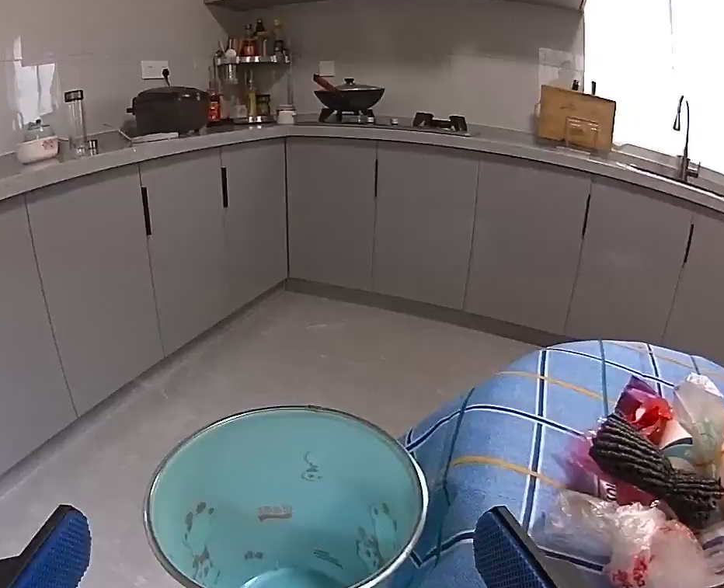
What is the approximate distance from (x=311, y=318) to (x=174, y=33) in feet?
4.978

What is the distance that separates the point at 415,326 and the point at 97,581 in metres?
1.515

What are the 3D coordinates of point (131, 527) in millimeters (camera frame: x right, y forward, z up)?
(-520, 909, -525)

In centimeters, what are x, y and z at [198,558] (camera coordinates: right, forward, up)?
(-15.2, 38.8, -25.2)

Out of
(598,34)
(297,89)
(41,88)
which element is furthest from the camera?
(297,89)

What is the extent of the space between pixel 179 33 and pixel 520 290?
1.920 m

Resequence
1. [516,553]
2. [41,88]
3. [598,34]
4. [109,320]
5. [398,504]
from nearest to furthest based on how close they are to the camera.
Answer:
[516,553] < [398,504] < [109,320] < [41,88] < [598,34]

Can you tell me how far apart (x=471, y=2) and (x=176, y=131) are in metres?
1.519

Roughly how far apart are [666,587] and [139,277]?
141.0cm

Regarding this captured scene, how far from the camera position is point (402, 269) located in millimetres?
2008

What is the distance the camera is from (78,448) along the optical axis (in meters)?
1.125

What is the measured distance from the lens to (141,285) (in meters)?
1.331

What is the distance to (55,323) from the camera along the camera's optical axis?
3.401 ft

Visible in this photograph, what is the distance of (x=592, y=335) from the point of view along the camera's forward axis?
178.7 centimetres

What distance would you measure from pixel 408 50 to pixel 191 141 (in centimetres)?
132.5

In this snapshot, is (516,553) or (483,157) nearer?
(516,553)

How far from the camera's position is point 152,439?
1217mm

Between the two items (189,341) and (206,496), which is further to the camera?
(189,341)

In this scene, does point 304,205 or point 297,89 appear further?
point 297,89

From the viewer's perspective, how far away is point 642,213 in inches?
61.17

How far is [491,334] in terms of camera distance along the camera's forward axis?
197.2 cm

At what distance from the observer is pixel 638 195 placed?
1.538 m

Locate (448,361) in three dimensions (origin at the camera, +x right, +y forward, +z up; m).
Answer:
(0.324, 1.750, -0.241)
